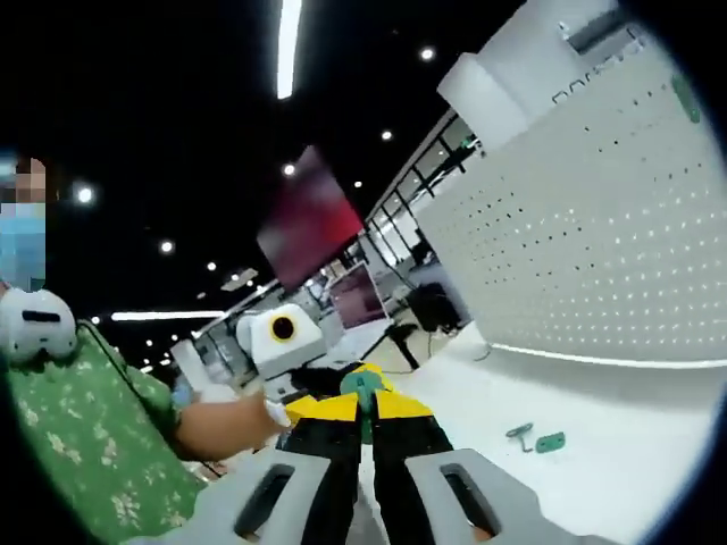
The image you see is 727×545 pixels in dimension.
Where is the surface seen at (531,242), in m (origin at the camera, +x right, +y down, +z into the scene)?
(0.239, -0.056, 0.289)

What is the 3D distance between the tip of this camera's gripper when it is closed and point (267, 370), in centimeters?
13.7

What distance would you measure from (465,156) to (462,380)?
12.234 feet

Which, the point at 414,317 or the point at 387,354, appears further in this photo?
the point at 414,317

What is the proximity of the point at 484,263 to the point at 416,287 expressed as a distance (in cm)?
270.3

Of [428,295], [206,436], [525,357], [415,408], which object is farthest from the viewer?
[428,295]

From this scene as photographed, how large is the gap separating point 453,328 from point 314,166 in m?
2.374

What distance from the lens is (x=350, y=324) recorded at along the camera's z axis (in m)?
1.054

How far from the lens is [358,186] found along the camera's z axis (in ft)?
15.497

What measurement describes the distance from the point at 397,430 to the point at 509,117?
2.729 meters

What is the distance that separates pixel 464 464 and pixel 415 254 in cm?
308.1

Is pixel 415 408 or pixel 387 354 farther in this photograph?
pixel 387 354

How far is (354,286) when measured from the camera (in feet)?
3.117

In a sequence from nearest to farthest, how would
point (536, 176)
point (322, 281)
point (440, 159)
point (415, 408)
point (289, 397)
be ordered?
point (415, 408) → point (289, 397) → point (536, 176) → point (440, 159) → point (322, 281)

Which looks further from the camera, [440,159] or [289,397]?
[440,159]

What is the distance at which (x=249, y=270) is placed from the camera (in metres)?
5.107

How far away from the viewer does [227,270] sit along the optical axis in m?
4.442

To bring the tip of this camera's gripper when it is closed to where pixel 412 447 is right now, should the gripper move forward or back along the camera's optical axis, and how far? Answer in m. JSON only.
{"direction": "back", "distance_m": 0.066}

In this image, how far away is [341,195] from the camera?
687 mm

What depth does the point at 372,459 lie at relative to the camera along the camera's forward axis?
38.8 centimetres

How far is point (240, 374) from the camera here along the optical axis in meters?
4.797

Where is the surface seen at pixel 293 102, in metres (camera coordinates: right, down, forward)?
(-0.762, -1.848, 1.900)

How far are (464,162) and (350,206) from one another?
11.499ft

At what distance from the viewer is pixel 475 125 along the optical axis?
2.090 metres

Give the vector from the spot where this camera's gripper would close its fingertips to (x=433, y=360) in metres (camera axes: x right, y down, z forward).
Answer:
(0.181, 0.176, 0.526)

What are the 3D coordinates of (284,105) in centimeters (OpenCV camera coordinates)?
(-83.8, -178.6, 185.0)

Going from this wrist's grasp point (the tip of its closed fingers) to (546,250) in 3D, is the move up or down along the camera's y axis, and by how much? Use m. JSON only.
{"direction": "up", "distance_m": 0.098}
